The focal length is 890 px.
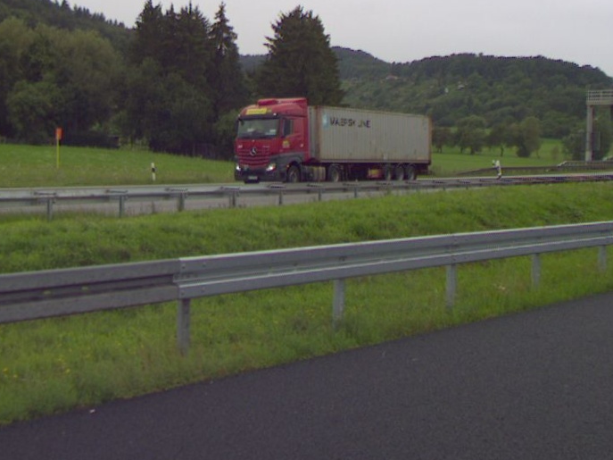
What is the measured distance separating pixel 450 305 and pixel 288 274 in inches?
101

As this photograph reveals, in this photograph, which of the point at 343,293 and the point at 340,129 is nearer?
the point at 343,293

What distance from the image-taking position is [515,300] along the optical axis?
33.7ft

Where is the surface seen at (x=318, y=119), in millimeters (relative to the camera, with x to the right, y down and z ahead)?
(470, -5028, 42407)

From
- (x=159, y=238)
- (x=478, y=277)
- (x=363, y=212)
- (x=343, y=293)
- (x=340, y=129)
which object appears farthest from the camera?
(x=340, y=129)

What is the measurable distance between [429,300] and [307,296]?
129 centimetres

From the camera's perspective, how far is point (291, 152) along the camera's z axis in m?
40.0

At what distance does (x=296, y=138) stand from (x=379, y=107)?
7947mm

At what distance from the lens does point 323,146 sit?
42341 millimetres

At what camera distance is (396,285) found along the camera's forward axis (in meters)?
11.1

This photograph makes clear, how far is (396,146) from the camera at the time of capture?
159ft

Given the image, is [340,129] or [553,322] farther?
[340,129]

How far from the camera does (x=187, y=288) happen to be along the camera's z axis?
6.67 metres

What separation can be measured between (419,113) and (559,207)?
30497mm

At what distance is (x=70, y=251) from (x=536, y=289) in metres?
5.25

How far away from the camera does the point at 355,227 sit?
1413 cm

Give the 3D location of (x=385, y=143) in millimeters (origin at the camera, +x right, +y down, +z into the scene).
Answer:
(3871, -4349, 47368)

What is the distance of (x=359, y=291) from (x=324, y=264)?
2138mm

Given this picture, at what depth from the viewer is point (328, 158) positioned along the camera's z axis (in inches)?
1690

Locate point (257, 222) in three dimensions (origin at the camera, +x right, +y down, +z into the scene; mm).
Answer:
(-726, -98, 13057)

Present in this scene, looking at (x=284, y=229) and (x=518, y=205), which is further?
(x=518, y=205)

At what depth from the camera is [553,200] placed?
20838 millimetres

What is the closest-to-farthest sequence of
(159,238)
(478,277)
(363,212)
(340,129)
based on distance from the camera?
1. (159,238)
2. (478,277)
3. (363,212)
4. (340,129)
